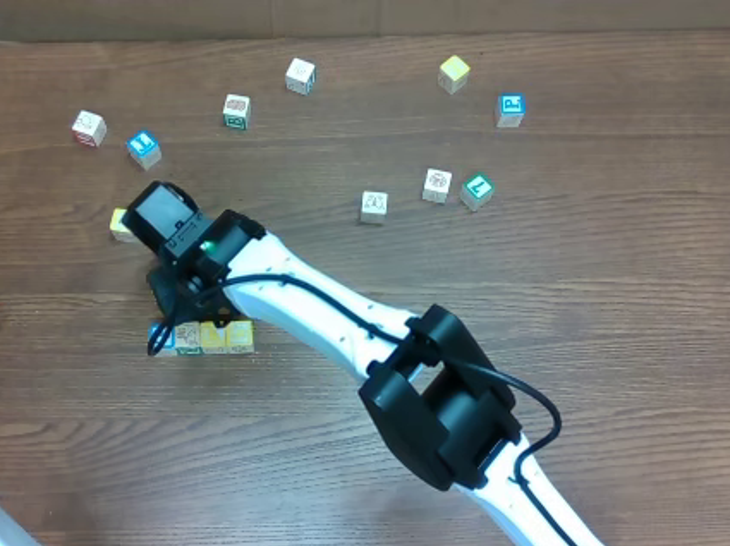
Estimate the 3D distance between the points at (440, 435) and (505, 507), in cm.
9.6
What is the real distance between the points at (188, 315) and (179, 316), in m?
0.009
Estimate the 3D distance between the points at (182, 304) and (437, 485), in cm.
36.9
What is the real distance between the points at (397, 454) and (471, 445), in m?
0.061
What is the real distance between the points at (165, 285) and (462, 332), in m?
0.390
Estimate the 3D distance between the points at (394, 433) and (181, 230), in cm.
29.4
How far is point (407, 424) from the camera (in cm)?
55.5
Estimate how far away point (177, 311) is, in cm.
84.9
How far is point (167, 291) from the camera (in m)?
0.848
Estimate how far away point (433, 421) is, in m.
0.567
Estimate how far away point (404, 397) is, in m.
0.551
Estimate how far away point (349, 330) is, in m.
0.589
